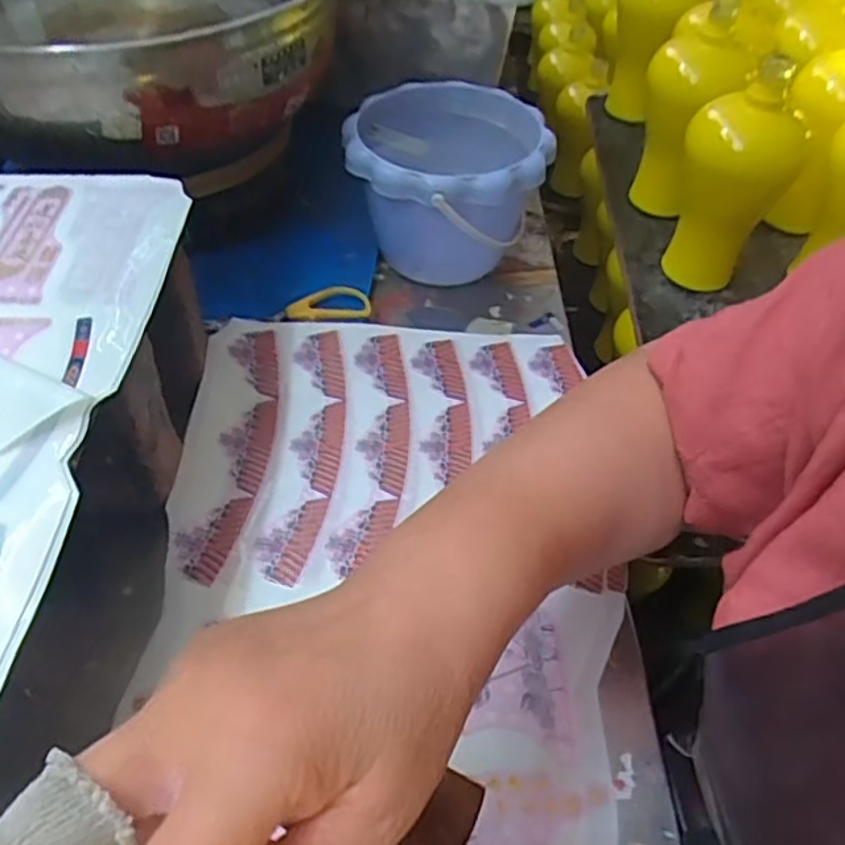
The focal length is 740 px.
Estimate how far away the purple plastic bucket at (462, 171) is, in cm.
60.4
